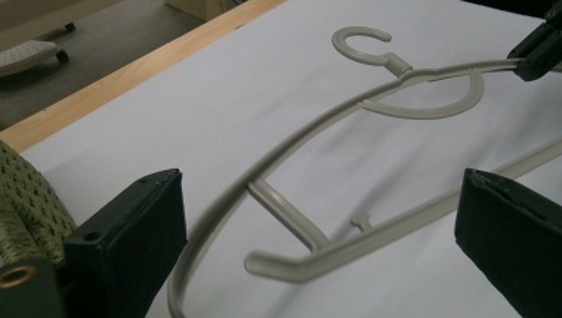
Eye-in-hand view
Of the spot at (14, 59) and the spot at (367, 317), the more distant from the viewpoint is the spot at (14, 59).
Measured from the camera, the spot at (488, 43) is 435 mm away.
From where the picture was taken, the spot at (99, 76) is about 1547 mm away.
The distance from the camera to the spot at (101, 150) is 363 mm.
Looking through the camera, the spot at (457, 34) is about 456 mm away.
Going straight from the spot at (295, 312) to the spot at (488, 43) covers 437 mm.
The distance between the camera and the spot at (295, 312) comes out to 235 mm.
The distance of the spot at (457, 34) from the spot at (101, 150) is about 494 mm.
